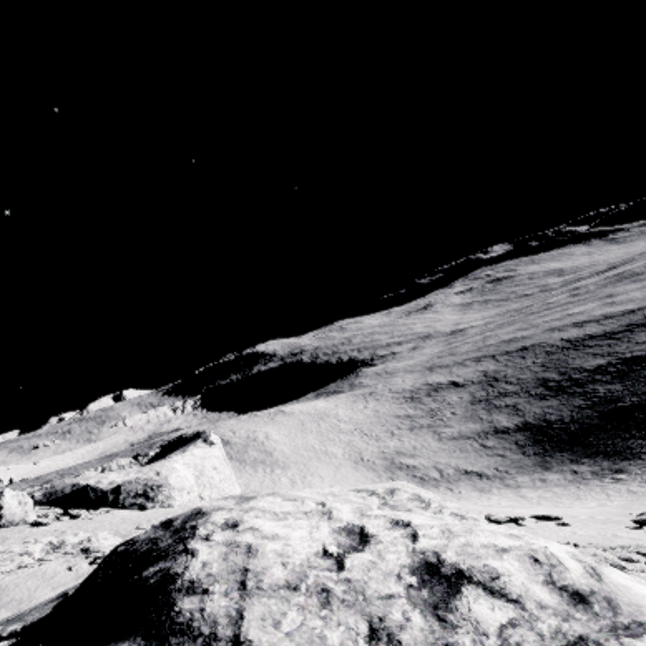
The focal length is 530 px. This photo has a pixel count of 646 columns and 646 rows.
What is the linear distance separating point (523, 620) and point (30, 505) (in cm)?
3921

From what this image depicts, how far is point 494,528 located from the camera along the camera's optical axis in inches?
282

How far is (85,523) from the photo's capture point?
1342 inches

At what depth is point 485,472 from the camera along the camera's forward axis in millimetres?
67268

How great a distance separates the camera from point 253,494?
8408 millimetres

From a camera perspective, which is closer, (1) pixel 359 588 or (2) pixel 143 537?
(1) pixel 359 588

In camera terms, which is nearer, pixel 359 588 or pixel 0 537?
pixel 359 588

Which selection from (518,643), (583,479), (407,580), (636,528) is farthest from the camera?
(583,479)

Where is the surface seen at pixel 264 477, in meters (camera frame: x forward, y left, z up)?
(67.68, 7.54, -20.45)

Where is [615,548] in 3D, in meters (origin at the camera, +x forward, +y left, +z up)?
(17.17, -9.57, -7.53)

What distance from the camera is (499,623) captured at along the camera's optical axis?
514 cm

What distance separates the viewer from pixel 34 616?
12372 millimetres

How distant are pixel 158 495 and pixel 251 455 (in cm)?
3439

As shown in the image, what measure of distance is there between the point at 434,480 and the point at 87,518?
4364 centimetres

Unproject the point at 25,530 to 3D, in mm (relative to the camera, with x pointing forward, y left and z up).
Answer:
(32697, 18717, -13303)

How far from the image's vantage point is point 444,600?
18.1 feet

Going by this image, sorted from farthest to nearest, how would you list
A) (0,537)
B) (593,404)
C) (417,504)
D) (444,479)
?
(593,404) > (444,479) > (0,537) > (417,504)

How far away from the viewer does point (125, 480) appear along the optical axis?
43.8 m

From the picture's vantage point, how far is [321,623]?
5.13 metres

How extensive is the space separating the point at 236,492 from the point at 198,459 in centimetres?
633

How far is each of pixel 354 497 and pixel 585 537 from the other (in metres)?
16.6

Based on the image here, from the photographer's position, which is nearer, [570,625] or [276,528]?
[570,625]

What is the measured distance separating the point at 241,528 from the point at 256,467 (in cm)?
6814
